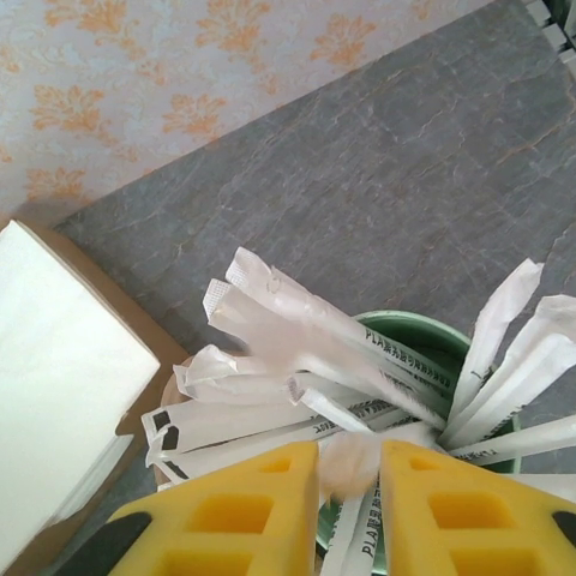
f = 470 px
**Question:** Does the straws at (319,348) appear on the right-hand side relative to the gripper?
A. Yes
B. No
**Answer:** B

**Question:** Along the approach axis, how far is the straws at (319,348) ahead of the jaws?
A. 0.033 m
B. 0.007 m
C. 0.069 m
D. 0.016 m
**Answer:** C

